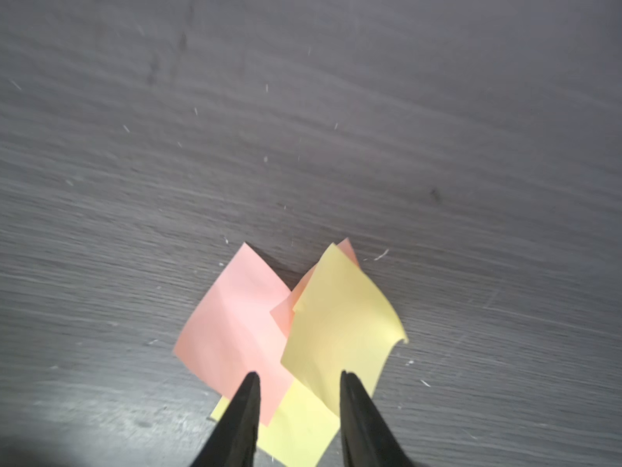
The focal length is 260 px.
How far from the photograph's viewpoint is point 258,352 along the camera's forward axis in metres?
0.156

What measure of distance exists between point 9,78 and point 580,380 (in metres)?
0.441

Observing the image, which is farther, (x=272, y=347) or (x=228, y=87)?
(x=228, y=87)

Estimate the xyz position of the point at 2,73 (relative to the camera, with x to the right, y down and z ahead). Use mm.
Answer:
(-190, -92, 158)

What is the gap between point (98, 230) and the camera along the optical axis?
0.159 metres

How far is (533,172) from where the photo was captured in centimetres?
21.3

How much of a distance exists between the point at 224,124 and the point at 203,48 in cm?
5.1

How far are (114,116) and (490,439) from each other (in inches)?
12.94

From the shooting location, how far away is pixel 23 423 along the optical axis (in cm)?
14.4

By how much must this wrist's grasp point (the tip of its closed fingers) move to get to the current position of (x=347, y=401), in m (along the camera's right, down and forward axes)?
(0.013, -0.002, -0.012)

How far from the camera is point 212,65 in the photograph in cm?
17.9

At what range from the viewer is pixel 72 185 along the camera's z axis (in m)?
0.159

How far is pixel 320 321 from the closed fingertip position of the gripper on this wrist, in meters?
0.057

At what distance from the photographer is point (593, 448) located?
0.200 meters

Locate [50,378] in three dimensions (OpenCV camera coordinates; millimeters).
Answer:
(-152, 79, 148)

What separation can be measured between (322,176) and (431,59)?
12.6 centimetres

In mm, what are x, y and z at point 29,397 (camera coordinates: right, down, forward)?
(-162, 88, 146)

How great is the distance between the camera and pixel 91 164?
161mm

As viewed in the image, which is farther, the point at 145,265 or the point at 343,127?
the point at 343,127

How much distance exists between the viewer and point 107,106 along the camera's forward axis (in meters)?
0.166

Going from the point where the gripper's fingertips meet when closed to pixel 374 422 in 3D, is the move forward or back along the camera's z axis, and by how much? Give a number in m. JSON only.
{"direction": "back", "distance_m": 0.025}

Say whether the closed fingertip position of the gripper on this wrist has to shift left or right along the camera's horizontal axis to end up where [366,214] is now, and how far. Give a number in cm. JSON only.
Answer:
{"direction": "right", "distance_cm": 4.1}

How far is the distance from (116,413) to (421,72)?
0.299m

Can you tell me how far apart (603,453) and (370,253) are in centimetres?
22.9
